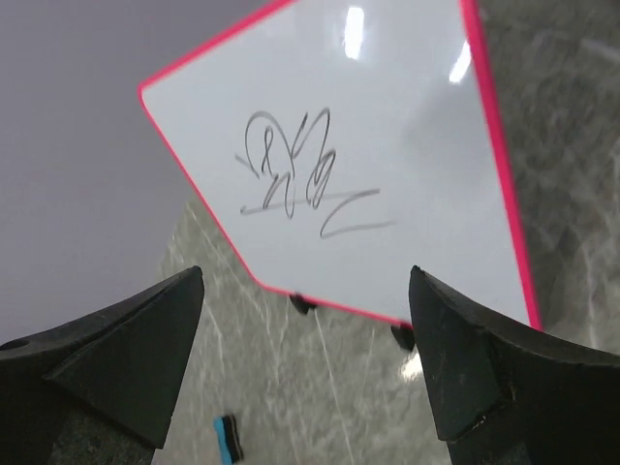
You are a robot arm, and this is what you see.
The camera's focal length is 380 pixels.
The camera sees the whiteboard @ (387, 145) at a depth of 24 cm.
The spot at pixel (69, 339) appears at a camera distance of 8 cm.
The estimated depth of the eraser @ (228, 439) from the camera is 60 cm.
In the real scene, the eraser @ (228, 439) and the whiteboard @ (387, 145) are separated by 56 cm, point to point.
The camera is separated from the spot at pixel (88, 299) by 83 cm.
